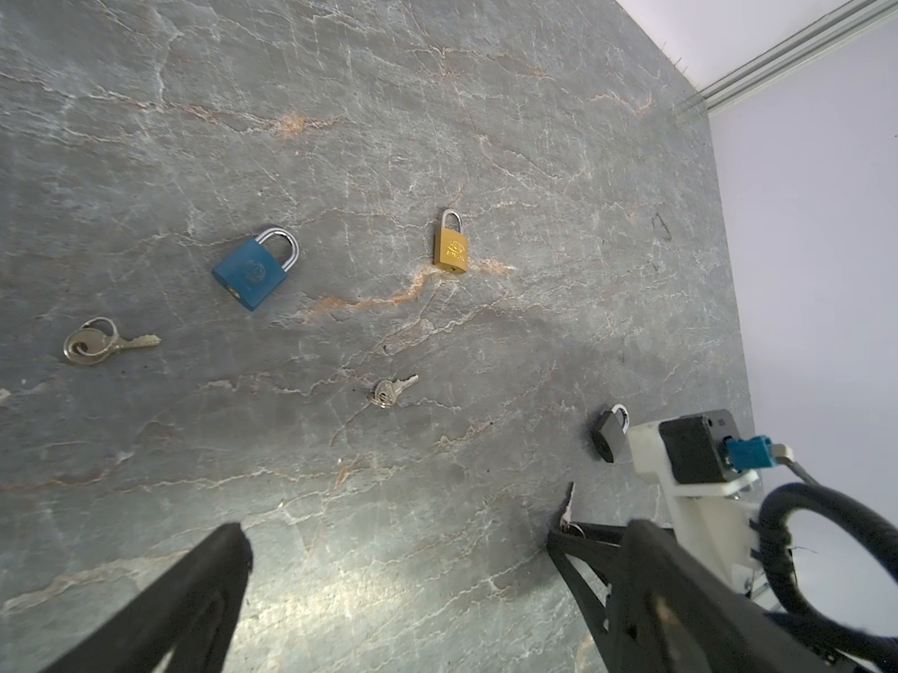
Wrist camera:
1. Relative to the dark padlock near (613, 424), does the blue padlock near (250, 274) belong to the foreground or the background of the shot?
The foreground
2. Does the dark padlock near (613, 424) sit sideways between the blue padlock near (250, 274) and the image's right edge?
Yes
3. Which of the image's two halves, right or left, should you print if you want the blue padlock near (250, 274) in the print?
Left
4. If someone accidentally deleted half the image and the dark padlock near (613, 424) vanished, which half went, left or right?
Right
